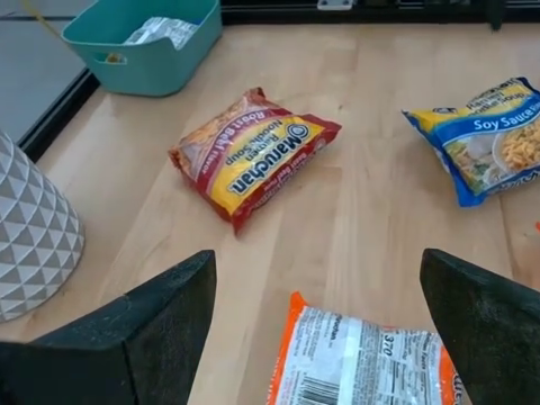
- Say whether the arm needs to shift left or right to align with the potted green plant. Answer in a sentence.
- Compared with the jaws, the potted green plant is off to the left.
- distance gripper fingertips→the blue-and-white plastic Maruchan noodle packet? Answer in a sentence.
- From the end effector fingertips to the blue-and-white plastic Maruchan noodle packet it is 26.7 cm.
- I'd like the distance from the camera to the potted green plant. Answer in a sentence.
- In camera coordinates, the potted green plant has a depth of 24.8 cm.
